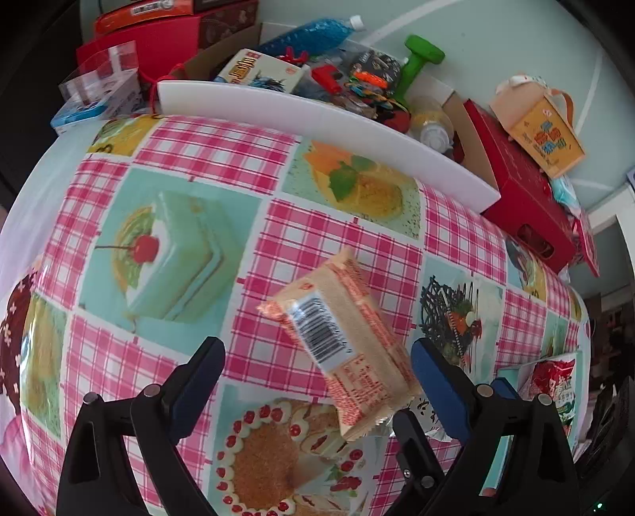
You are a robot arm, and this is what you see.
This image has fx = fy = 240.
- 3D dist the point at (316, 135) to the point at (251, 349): 190 mm
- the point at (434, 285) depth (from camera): 182 mm
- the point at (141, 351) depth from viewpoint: 120 mm
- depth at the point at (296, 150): 177 mm
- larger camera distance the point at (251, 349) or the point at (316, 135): The point at (316, 135)
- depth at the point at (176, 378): 74 mm
